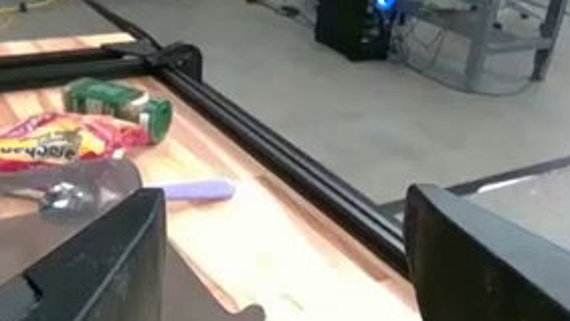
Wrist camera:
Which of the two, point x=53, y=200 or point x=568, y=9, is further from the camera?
point x=568, y=9
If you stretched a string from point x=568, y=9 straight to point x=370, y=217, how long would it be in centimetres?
approximately 509.4 centimetres
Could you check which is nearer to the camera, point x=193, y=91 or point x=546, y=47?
point x=193, y=91
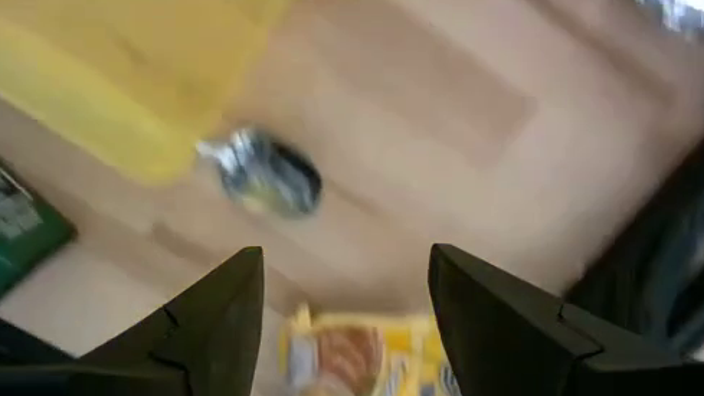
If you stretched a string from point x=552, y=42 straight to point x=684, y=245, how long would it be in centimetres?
approximately 12.9 centimetres
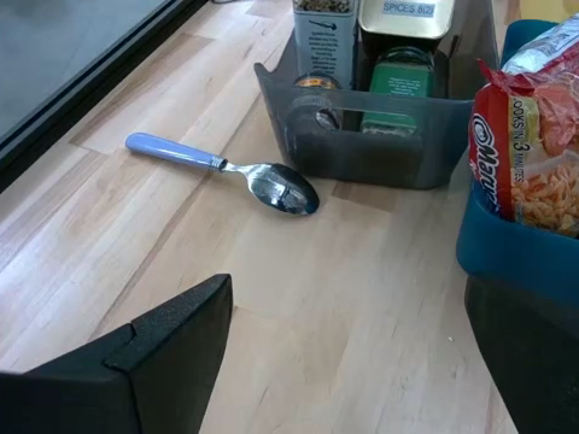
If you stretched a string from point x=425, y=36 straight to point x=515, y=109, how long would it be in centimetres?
approximately 16.0 centimetres
